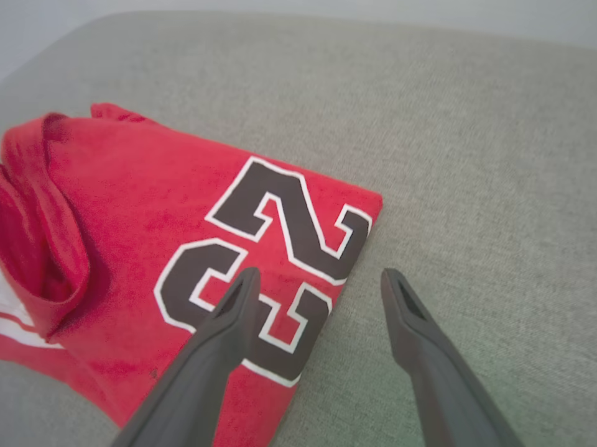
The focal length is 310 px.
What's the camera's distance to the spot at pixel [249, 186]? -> Looks like 15.9 cm.
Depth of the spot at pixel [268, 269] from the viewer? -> Looks like 14.1 cm.
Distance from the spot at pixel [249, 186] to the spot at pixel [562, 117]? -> The distance is about 21.3 cm.
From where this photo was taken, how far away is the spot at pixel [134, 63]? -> The camera is 36.3 cm from the spot at pixel [134, 63].
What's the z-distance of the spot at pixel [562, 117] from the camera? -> Somewhere near 19.4 cm.
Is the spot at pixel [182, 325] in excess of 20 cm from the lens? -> No.
